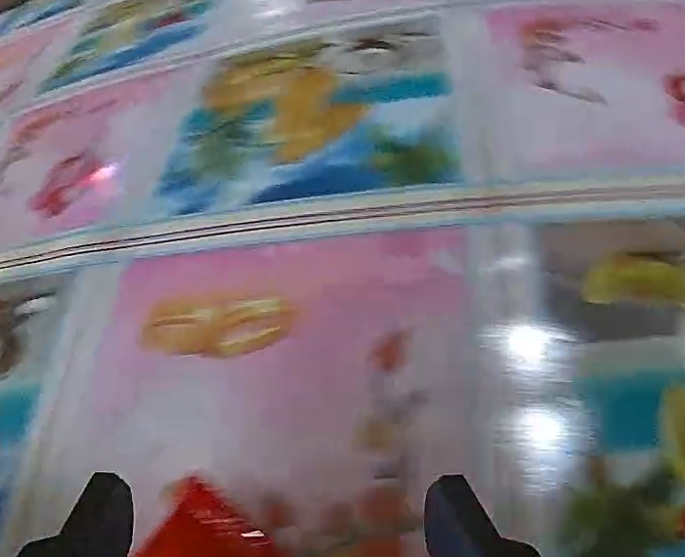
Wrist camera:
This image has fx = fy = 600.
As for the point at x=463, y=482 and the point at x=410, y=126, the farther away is the point at x=410, y=126.
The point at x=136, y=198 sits 0.25 m from the camera.
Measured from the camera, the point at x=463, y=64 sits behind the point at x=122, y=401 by 0.07 m.
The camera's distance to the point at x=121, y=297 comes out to 0.21 m.
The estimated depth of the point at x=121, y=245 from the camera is 0.23 m.
